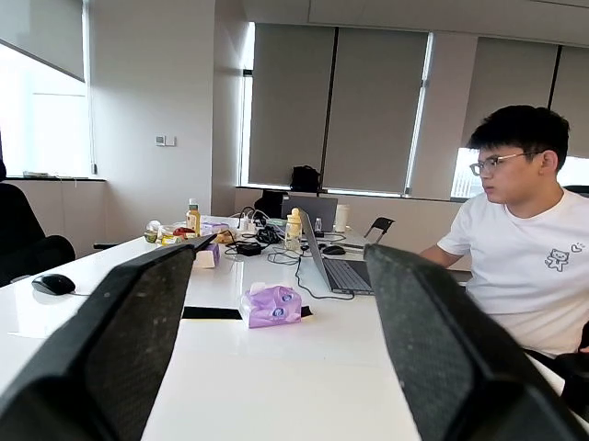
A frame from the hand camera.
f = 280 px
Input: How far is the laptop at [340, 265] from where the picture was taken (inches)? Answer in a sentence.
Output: From the viewpoint of this photo, the laptop at [340, 265] is 40.2 inches away.
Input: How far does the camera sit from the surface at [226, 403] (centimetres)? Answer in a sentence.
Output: From where the picture was taken, the surface at [226, 403] is about 37.4 centimetres away.
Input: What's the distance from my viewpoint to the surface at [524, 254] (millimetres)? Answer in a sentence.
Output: The surface at [524, 254] is at a depth of 780 millimetres.
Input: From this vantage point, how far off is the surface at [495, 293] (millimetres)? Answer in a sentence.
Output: The distance between the lens and the surface at [495, 293] is 863 millimetres.
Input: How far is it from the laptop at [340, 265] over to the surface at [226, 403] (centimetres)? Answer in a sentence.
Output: The distance from the laptop at [340, 265] to the surface at [226, 403] is 71.5 centimetres.
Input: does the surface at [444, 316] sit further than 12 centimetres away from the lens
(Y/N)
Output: N.
